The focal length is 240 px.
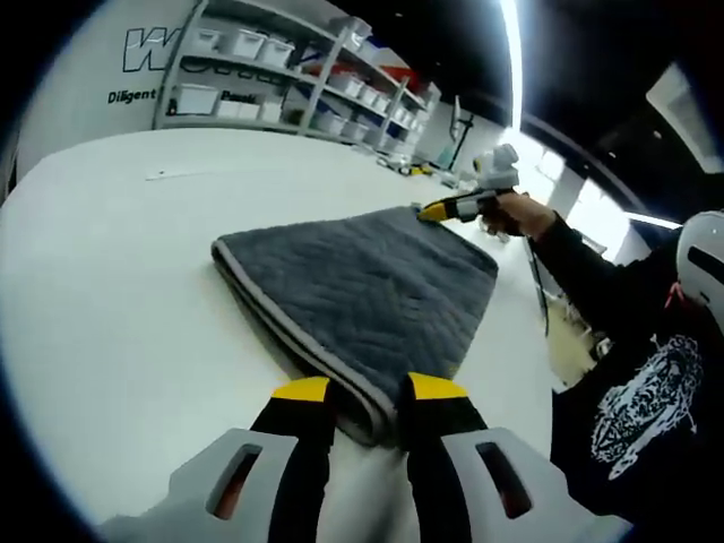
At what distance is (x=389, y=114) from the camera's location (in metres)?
3.056

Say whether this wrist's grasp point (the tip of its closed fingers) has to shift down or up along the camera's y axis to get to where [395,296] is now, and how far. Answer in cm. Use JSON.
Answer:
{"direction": "up", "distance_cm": 3.1}

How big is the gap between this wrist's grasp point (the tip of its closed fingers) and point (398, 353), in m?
0.025

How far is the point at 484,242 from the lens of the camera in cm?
59.2

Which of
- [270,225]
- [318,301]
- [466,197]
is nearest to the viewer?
[318,301]

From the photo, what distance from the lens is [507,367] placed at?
7.69 inches

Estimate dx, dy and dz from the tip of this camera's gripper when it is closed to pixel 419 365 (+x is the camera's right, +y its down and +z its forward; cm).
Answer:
(3.4, 0.7, 1.0)

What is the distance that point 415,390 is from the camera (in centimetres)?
9.1

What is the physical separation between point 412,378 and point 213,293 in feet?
0.454

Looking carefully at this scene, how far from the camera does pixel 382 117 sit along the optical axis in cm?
314.2

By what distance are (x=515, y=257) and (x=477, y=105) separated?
5471 millimetres

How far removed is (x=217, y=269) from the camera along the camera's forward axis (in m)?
0.161

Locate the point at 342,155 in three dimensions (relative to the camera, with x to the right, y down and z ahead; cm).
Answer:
(-10.1, -48.0, 91.6)

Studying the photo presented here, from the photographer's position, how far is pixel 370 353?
5.02 inches

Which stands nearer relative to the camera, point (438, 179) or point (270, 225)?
point (270, 225)

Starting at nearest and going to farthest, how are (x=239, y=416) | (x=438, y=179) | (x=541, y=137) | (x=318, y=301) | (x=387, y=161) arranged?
(x=239, y=416)
(x=318, y=301)
(x=387, y=161)
(x=438, y=179)
(x=541, y=137)

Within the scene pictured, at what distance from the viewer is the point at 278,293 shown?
13.9 centimetres

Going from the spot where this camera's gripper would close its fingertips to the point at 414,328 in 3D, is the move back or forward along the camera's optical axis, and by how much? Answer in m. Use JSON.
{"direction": "forward", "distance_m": 0.035}

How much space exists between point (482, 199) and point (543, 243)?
130mm

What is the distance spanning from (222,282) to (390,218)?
0.733 ft

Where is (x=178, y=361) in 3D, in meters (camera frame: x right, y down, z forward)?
(-0.102, 0.049, 0.093)

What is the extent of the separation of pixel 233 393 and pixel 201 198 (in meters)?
0.247

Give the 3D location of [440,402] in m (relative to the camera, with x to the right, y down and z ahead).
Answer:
(0.029, 0.051, 0.081)

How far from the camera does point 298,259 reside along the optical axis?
0.578 ft

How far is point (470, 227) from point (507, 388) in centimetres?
58.2

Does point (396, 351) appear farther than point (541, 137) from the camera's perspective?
No
